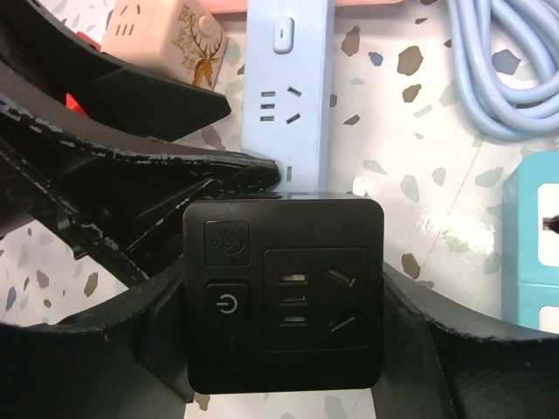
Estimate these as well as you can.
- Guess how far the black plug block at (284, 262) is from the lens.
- 4 inches
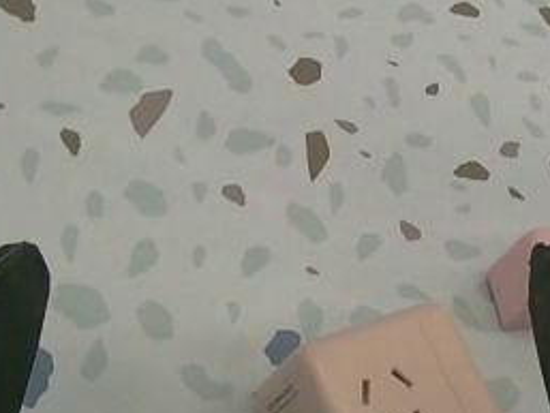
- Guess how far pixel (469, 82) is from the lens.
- 16 inches
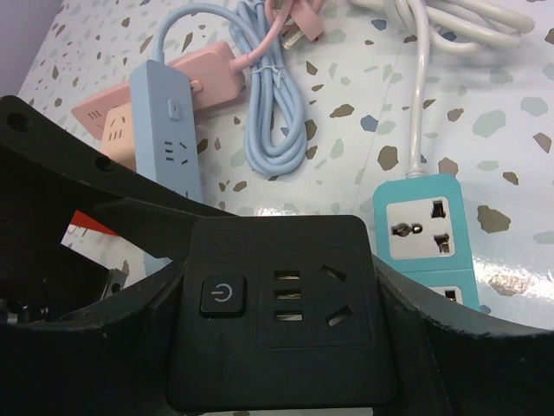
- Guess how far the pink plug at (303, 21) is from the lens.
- 11 inches
